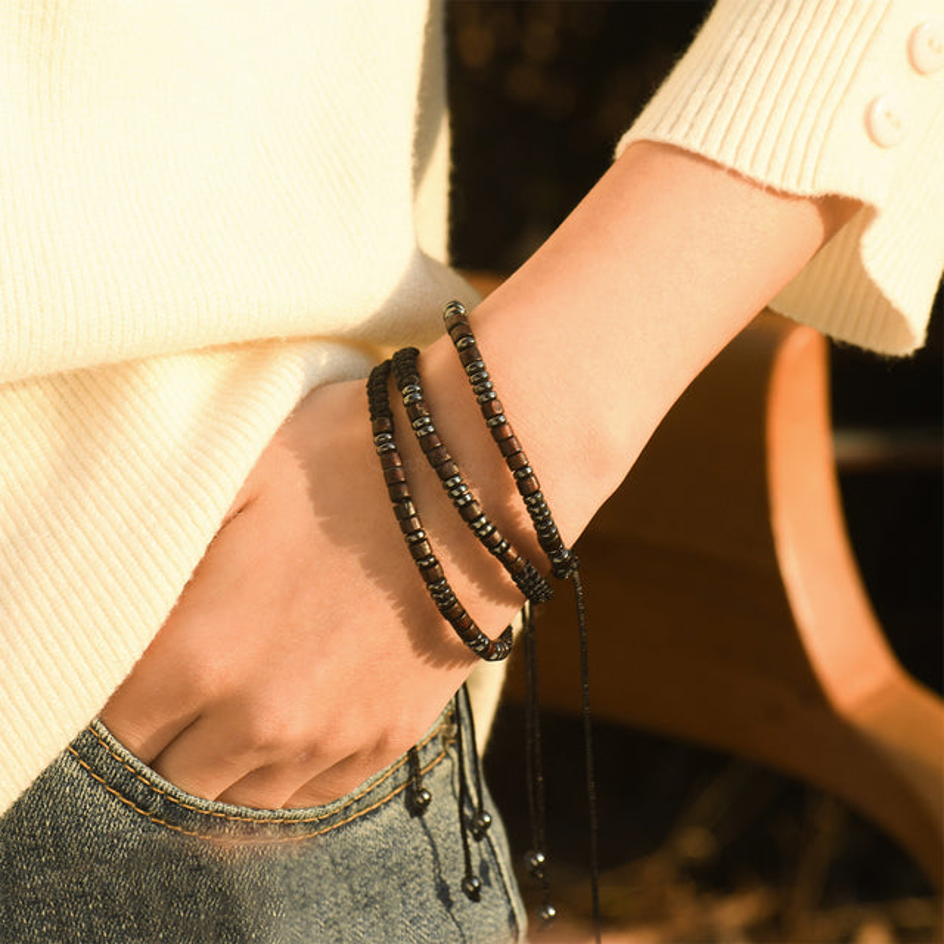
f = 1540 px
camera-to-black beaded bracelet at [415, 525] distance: 36.4 cm.
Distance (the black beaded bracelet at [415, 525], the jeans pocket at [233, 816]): 8.9 cm.
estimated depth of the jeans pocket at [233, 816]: 38.6 cm.
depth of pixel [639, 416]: 37.4 cm.
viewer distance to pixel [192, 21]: 38.5 cm.
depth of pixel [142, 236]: 37.4 cm.
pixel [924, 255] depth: 41.1 cm.
